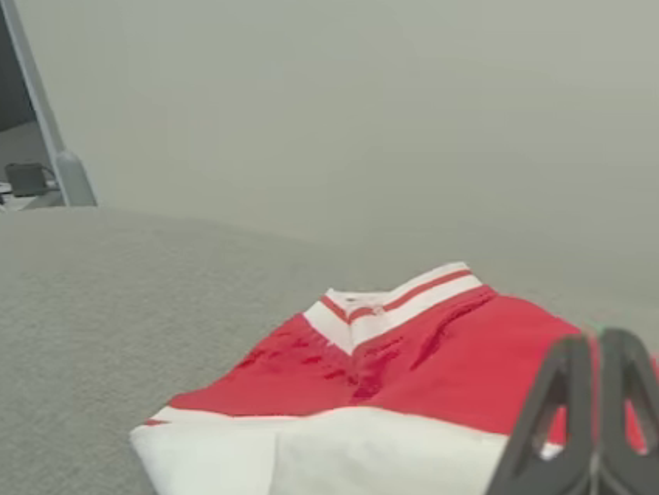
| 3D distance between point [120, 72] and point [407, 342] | 0.818 m |
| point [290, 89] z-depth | 0.854 m |
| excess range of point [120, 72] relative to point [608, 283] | 0.325 m |
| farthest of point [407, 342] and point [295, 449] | point [407, 342] |
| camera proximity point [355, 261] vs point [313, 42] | point [355, 261] |
